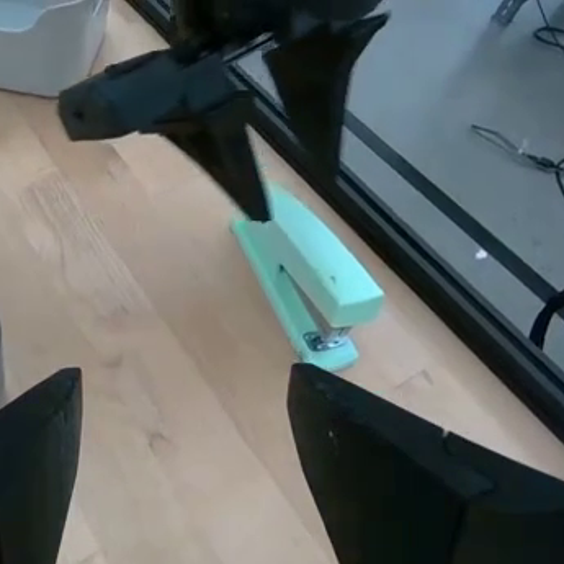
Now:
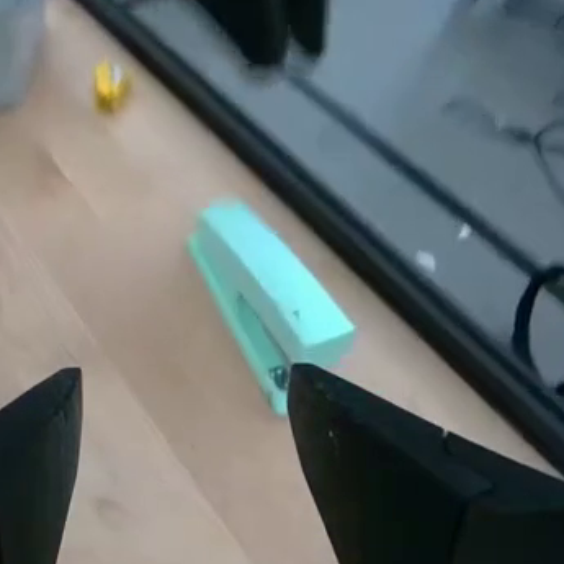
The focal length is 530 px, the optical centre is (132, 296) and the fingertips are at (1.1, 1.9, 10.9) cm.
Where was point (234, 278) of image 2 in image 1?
[276, 252]
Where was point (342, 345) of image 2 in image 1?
[373, 308]
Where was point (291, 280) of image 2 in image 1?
[328, 251]
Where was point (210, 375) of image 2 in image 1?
[249, 336]
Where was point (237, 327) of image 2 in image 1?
[275, 297]
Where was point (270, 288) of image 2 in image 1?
[310, 257]
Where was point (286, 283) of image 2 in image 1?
[324, 253]
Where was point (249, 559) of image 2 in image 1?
[284, 497]
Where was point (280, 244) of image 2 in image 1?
[319, 222]
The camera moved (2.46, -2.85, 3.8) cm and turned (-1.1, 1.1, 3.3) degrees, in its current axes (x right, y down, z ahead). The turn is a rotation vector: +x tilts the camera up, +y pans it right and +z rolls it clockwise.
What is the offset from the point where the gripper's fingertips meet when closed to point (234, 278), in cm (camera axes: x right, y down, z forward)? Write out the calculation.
In image 1: (276, 252)
Lens distortion: small
Corrected for the turn = (276, 252) rotated by (1.1, -1.1, -3.3) degrees = (262, 234)
Disparity in y = 234 - 278 = -44 px
Pixels from centre = 234 - 296 = -62 px
Depth = (focal length * move down - pixels from centre * move ahead) / disparity = (530 * (-2.85) - (-62) * 3.8) / (-44) = (-1510.5 - (-235.6)) / (-44) = -1274.9 / (-44) = 29.0 cm
Right of the camera = (x - centre x) * depth / focal length = (234 - 132) * 29.0 / 530 = 5.6 cm
Down from the camera = (y - centre y) * depth / focal length = (278 - 296) * 29.0 / 530 = -1.0 cm
Offset = (right, down, depth) - fingertips = (5.6, -1.0, 29.0) - (1.1, 1.9, 10.9) = (4.5, -2.9, 18.1) cm
Between the fingers? no
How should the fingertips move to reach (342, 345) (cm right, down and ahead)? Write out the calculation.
In image 1: (373, 308)
Lens distortion: small
Corrected for the turn = (373, 308) rotated by (1.1, -1.1, -3.3) degrees = (361, 284)
Disparity in y = 284 - 345 = -61 px
Pixels from centre = 284 - 296 = -12 px
Depth = (focal length * move down - pixels from centre * move ahead) / disparity = (530 * (-2.85) - (-12) * 3.8) / (-61) = (-1510.5 - (-45.6)) / (-61) = -1464.9 / (-61) = 24.0 cm
Right of the camera = (x - centre x) * depth / focal length = (342 - 132) * 24.0 / 530 = 9.5 cm
Down from the camera = (y - centre y) * depth / focal length = (345 - 296) * 24.0 / 530 = 2.2 cm
Offset = (right, down, depth) - fingertips = (9.5, 2.2, 24.0) - (1.1, 1.9, 10.9) = (8.4, 0.3, 13.1) cm
Between the fingers? no
